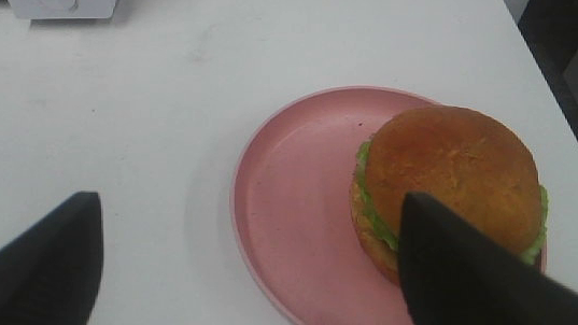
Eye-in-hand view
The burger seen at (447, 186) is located 0.20 m from the end effector's fingertips.
